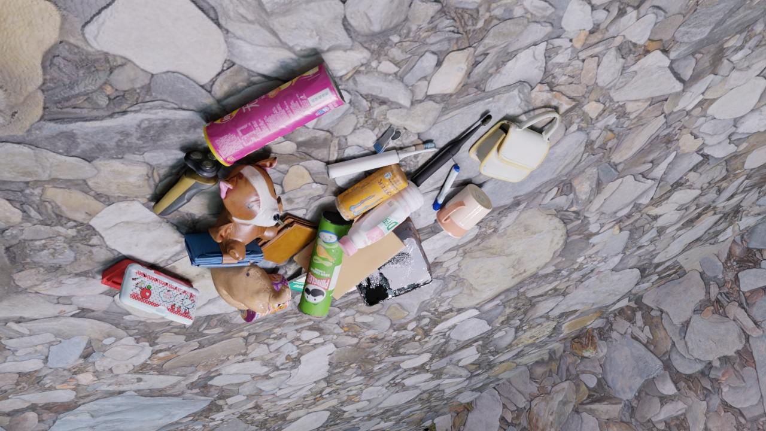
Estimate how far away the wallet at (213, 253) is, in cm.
106.0
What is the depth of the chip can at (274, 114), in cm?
83.9
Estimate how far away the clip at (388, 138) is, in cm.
101.8
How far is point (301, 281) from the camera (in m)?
1.386
